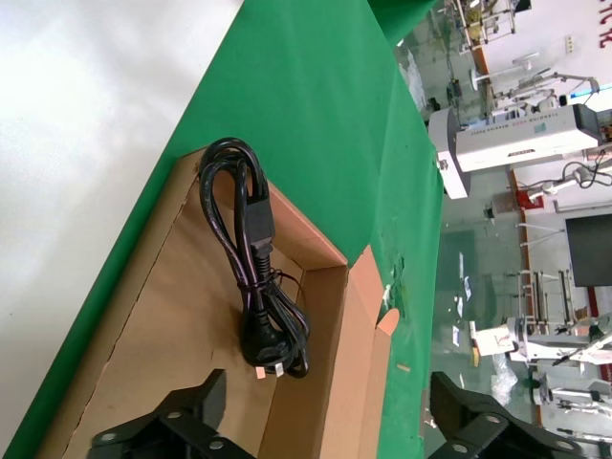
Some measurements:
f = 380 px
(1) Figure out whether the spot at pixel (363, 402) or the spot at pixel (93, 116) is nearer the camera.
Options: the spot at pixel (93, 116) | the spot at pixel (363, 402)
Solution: the spot at pixel (93, 116)
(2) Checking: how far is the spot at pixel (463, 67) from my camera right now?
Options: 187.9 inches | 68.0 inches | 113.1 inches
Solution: 187.9 inches
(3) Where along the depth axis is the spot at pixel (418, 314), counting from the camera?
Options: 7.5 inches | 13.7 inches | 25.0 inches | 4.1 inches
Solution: 25.0 inches
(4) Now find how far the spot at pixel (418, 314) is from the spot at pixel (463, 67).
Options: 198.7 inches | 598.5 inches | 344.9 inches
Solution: 198.7 inches
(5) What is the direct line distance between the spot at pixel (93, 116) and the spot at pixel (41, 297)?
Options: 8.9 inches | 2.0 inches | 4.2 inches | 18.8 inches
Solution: 4.2 inches
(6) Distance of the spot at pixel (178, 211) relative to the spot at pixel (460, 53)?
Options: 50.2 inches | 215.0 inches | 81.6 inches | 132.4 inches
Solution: 215.0 inches
